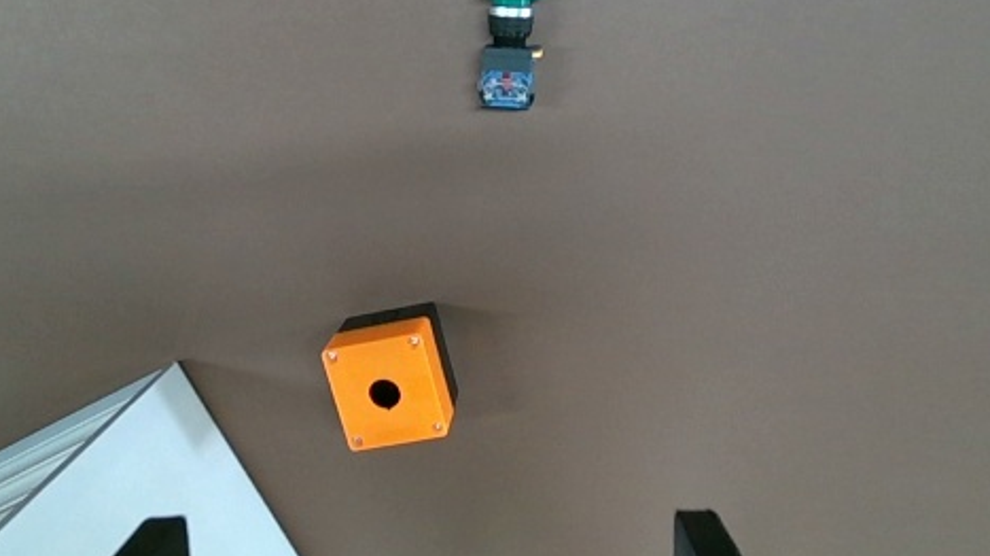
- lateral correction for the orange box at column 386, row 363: left
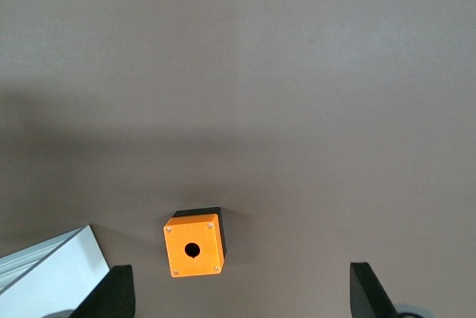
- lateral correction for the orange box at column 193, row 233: left
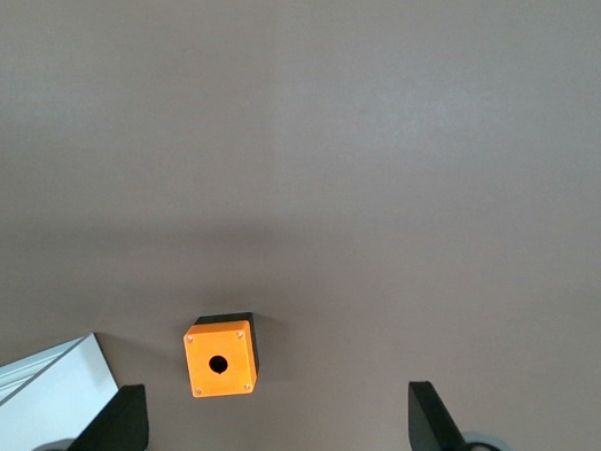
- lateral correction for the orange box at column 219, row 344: left
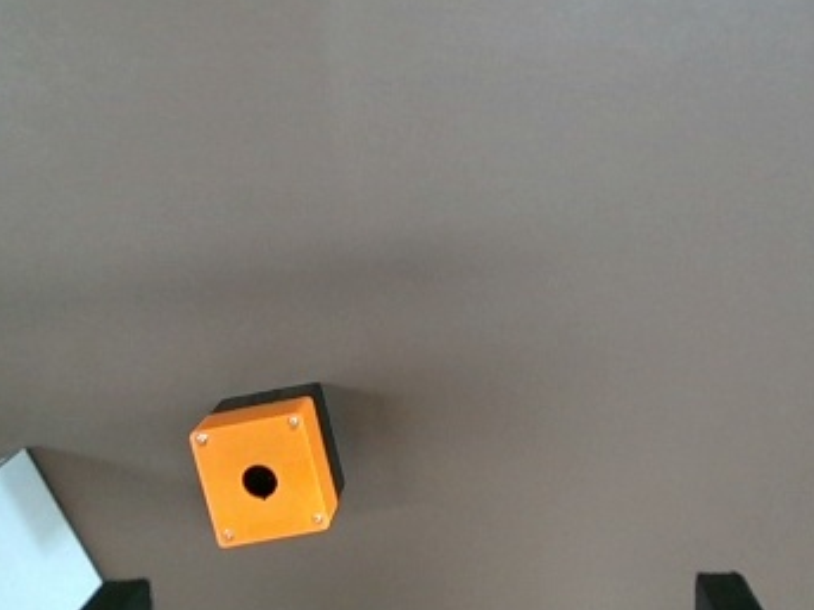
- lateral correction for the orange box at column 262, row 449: left
